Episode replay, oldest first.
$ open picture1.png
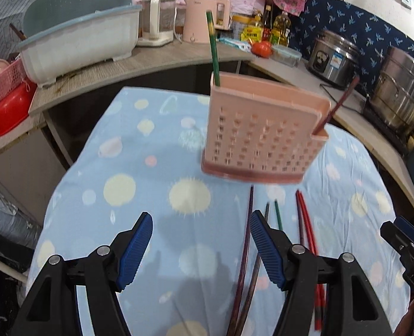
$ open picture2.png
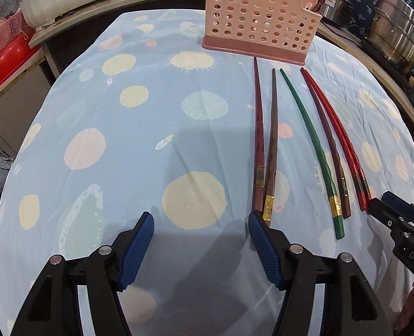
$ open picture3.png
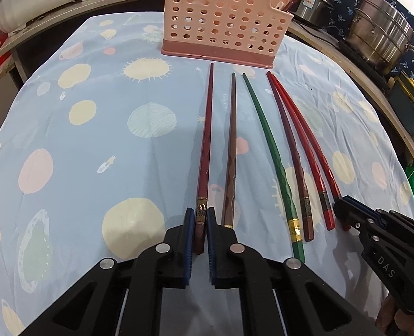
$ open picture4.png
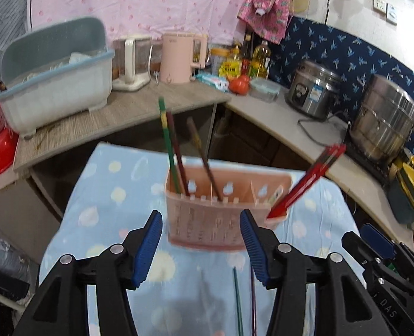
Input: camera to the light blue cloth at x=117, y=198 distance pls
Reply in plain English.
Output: It's 35.5cm away.
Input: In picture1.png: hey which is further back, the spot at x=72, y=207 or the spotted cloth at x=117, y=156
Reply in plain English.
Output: That would be the spotted cloth at x=117, y=156.
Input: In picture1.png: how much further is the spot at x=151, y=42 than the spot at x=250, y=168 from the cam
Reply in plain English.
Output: Around 28.4cm, I think.
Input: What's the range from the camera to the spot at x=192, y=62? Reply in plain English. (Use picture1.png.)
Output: 50.6cm, roughly.
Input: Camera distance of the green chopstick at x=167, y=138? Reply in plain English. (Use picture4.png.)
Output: About 24.0cm.
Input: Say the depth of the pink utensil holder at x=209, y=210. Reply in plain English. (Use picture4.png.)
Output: 22.7cm, roughly.
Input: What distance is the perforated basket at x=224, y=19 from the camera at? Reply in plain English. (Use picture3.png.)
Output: Roughly 18.9cm from the viewpoint.
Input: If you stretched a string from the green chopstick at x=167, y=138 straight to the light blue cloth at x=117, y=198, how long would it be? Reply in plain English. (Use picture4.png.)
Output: I'd say 20.8cm.
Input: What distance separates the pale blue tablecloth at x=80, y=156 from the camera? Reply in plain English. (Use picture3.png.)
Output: Depth: 13.6cm.
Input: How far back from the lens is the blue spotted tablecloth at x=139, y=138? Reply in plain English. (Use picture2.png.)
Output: Maybe 16.0cm.
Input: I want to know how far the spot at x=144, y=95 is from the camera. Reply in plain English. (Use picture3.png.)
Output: That's 18.4cm.
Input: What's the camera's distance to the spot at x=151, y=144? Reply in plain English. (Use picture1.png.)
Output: 32.3cm from the camera.
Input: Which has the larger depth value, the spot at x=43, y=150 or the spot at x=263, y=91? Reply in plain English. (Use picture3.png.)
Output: That's the spot at x=263, y=91.
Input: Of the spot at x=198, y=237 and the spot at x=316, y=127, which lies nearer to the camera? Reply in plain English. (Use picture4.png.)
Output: The spot at x=198, y=237 is nearer.
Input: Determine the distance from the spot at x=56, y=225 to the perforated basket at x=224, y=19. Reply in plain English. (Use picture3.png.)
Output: Somewhere around 29.9cm.
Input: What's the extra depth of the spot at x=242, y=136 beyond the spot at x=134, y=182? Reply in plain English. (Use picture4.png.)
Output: Around 49.6cm, I think.
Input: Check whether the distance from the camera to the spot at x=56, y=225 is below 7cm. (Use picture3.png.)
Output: No
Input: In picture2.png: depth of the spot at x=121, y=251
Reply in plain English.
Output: The camera is 7.3cm from the spot at x=121, y=251.
